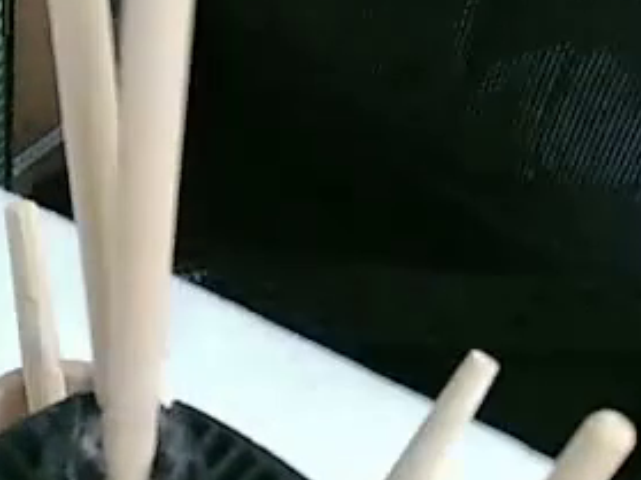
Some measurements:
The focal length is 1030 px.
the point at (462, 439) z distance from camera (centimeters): 36
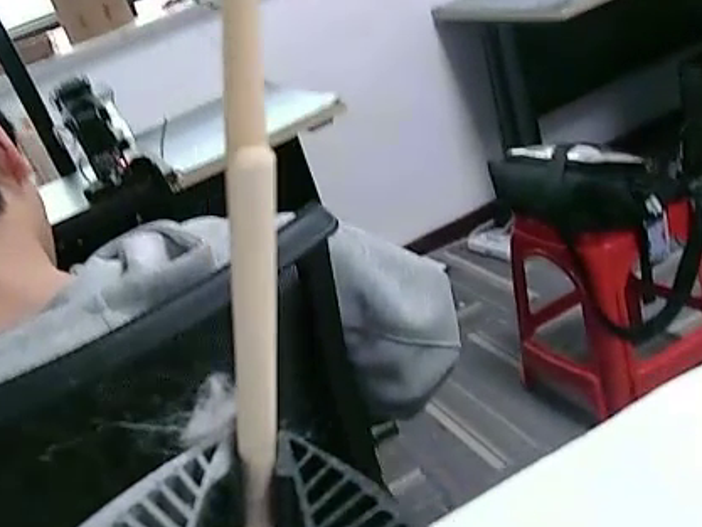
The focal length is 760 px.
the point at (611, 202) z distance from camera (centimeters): 136
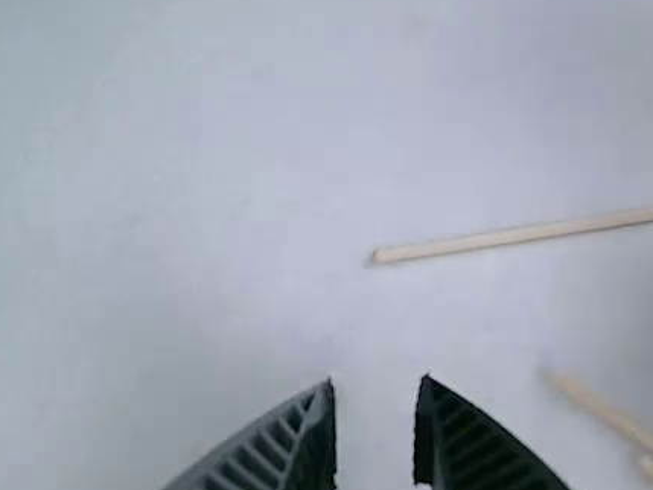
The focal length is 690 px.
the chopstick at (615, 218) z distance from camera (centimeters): 25
